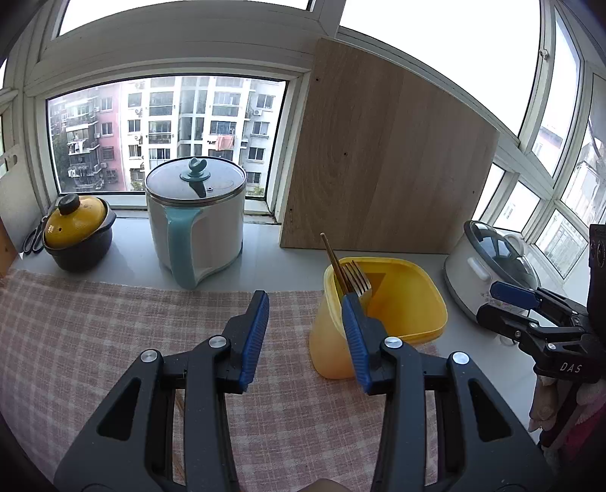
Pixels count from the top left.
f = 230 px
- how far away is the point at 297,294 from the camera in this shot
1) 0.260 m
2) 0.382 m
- 2) 0.382 m
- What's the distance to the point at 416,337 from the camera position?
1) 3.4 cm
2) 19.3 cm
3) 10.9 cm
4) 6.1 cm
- 2) 19.3 cm
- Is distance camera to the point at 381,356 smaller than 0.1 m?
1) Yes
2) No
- 1) Yes
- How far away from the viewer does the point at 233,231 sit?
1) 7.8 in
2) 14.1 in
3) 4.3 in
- 2) 14.1 in
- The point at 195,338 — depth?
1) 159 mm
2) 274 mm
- 2) 274 mm
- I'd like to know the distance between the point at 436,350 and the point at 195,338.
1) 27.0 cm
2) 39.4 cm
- 2) 39.4 cm
